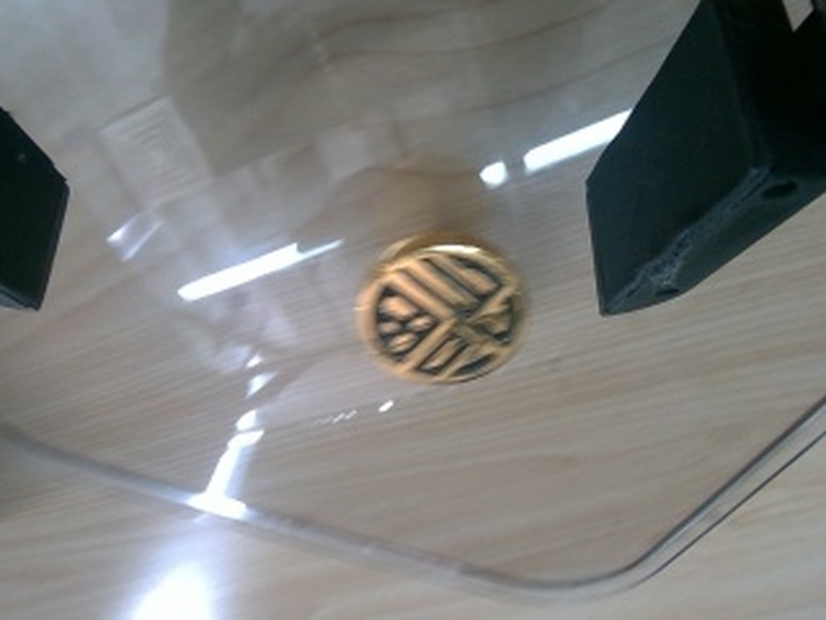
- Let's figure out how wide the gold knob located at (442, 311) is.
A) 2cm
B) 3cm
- B
